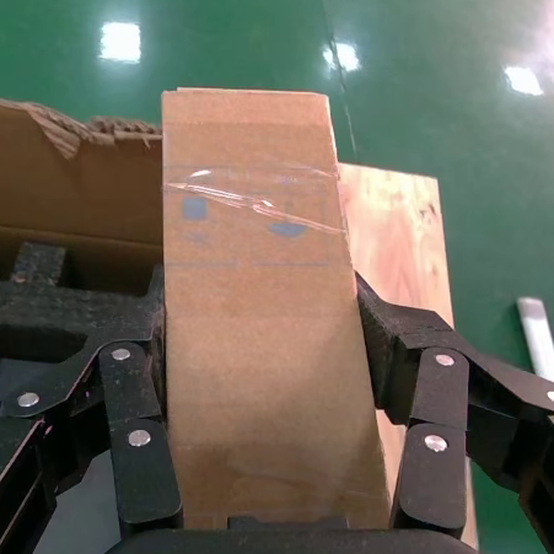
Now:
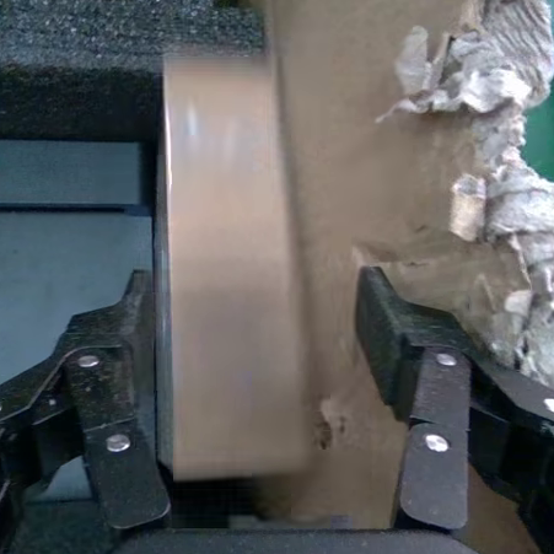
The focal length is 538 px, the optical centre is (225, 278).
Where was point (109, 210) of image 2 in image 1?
hidden
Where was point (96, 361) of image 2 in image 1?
on the gripper
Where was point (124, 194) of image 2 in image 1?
hidden
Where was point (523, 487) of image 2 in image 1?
on the gripper
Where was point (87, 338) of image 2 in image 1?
on the gripper
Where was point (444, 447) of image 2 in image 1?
on the gripper
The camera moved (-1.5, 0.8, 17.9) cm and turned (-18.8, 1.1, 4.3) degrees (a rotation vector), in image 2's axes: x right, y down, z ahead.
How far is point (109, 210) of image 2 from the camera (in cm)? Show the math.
Same point in image 1: hidden, so can't triangulate
Depth ~ 32.2 cm
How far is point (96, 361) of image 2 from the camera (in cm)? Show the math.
Same point in image 1: it moves with the camera, so can't triangulate
Depth ~ 11.4 cm
